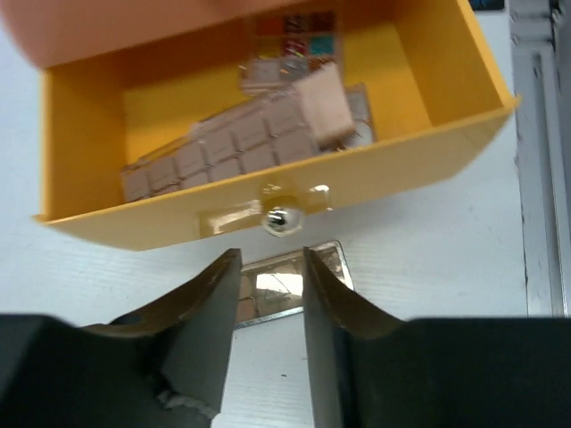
Operator: Test: the silver knob width greater than 10 mm? Return JSON.
Robot: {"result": true}
Operator: Give me the range from the camera to the yellow drawer. Measure in mm. Return JSON.
Robot: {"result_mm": 253}
